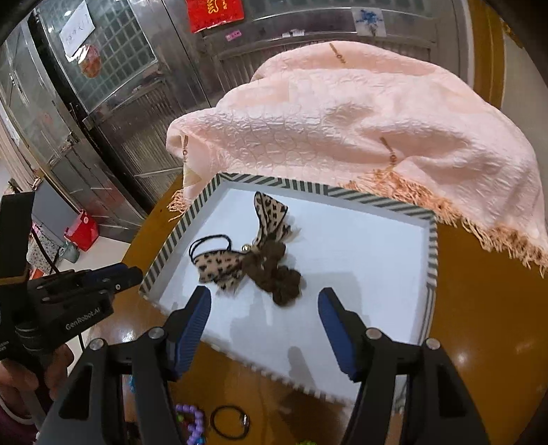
How far does the pink fringed cloth near (360,128) sit from the spot at pixel (140,118)?
Options: 407.8cm | 89.1cm | 190.6cm | 41.6cm
-> 89.1cm
What's the distance to the spot at pixel (257,83) from the camera position?
Options: 69.3cm | 120.6cm | 39.8cm | 209.9cm
-> 39.8cm
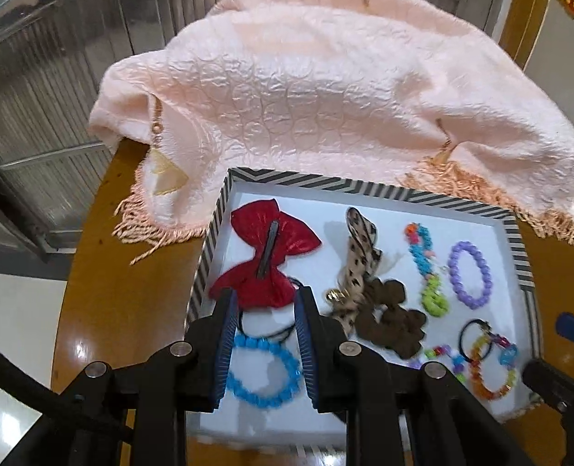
How far does the peach fringed cloth near (313,84) sit from the round glossy wooden table near (120,296)?
Options: 12.0cm | 18.0cm | 27.1cm | 8.0cm
-> 27.1cm
What's the distance to the brown scrunchie near (391,319) from the camera position?
Options: 11.2cm | 20.1cm
-> 20.1cm
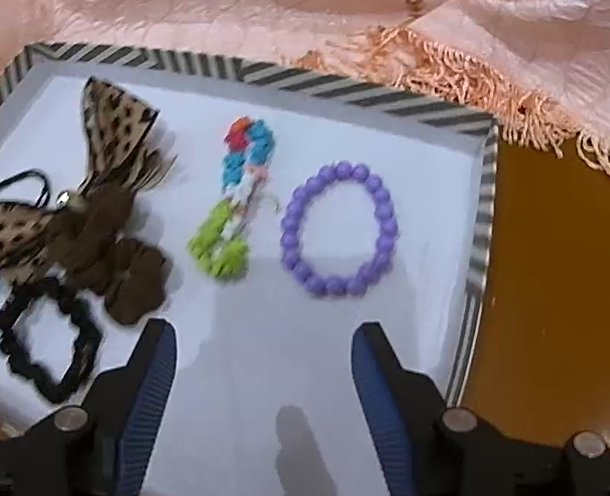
How far does the spot at pixel (127,225) sit from the spot at pixel (548,128)?
Options: 51.2cm | 26.7cm | 98.3cm | 13.9cm
-> 26.7cm
What's the distance to the spot at pixel (525,196) from the camera position?
Options: 24.0cm | 6.1cm | 12.1cm
-> 24.0cm
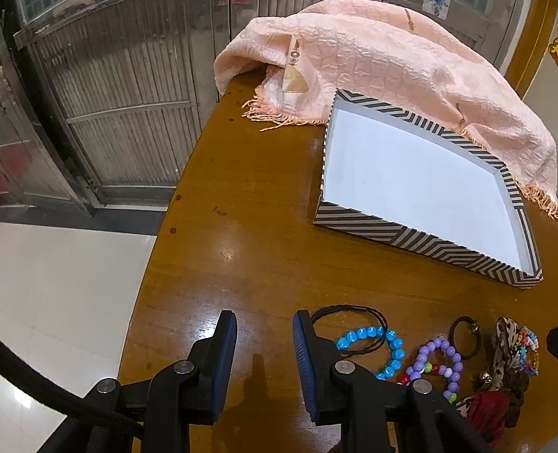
How far does the spot at pixel (285,419) sit from the spot at pixel (352,63)?
Options: 46.5cm | 93.2cm
-> 46.5cm
What's the distance to the spot at pixel (221,305) from the camera position?
Options: 6.1cm | 3.4cm | 19.9cm | 11.0cm
-> 19.9cm
